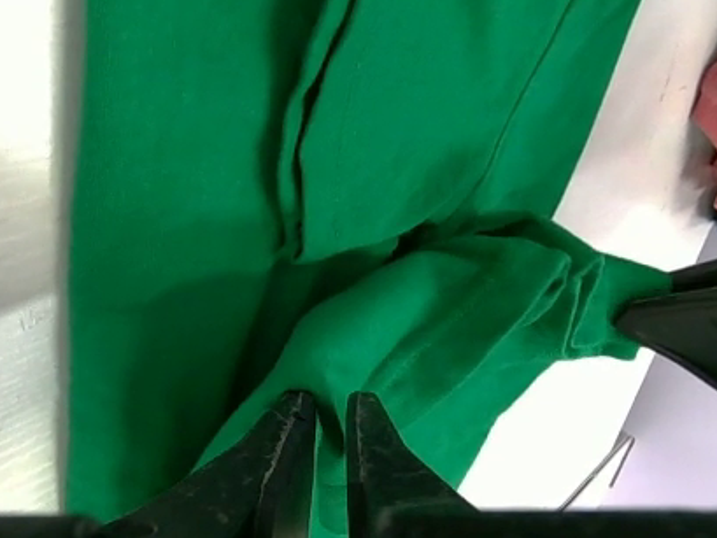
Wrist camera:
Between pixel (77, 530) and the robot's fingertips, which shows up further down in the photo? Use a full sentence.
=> In the photo, pixel (77, 530) appears further down.
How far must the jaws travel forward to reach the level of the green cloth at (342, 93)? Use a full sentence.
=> Looking down the gripper's axis, the fingertips are behind the green cloth by 7.1 cm.
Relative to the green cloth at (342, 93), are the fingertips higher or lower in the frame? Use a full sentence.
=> The fingertips are lower in the frame.
